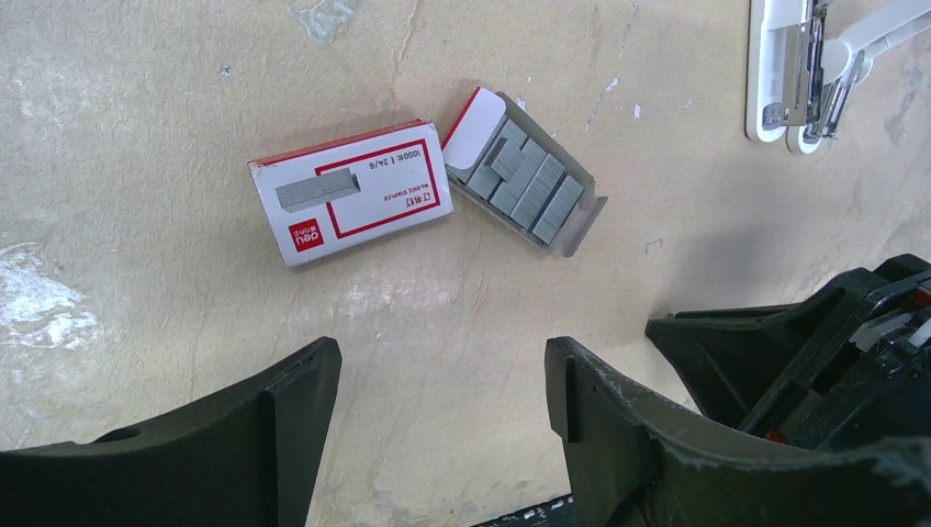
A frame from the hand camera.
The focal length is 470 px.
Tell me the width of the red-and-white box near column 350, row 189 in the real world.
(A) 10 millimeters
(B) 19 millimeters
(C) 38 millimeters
(C)
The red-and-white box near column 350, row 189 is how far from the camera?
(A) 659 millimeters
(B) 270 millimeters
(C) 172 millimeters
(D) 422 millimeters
(C)
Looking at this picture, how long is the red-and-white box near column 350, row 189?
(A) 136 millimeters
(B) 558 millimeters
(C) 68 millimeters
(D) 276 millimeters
(C)
